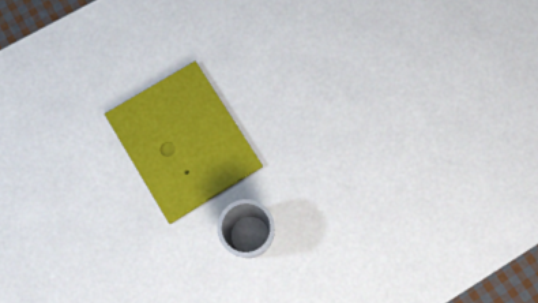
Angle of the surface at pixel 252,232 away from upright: 90°
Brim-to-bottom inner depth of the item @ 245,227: 9 centimetres
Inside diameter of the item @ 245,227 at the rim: 6 centimetres
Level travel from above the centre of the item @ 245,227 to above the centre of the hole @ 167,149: 16 centimetres
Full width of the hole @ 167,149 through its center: 2 centimetres
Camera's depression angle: 76°
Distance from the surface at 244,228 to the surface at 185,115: 17 centimetres
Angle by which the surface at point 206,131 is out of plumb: 90°
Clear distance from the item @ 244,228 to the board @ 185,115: 4 centimetres
